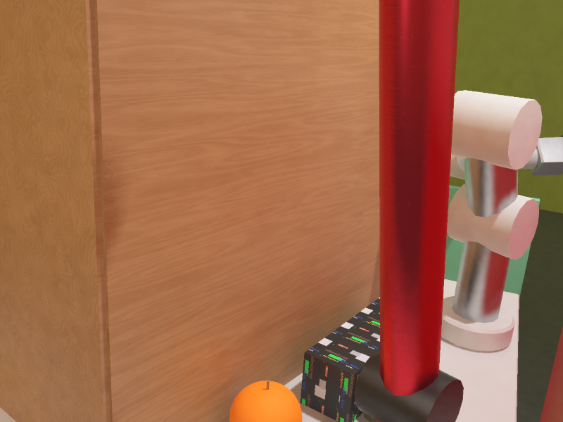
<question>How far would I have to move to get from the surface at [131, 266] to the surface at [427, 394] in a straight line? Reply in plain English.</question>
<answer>276 millimetres</answer>
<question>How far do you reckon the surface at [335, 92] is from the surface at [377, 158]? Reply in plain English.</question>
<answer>That's roughly 145 millimetres.</answer>
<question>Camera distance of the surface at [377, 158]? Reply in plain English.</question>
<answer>Approximately 747 millimetres.</answer>
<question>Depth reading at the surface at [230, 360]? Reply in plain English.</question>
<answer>The camera is 603 millimetres from the surface at [230, 360].</answer>
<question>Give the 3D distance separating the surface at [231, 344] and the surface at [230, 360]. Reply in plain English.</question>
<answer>My estimate is 19 millimetres.</answer>
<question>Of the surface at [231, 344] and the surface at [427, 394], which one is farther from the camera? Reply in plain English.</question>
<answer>The more distant is the surface at [231, 344].</answer>
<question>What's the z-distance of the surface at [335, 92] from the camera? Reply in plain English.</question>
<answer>Looks like 634 millimetres.</answer>
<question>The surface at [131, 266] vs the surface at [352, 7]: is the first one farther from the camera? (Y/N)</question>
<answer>N</answer>
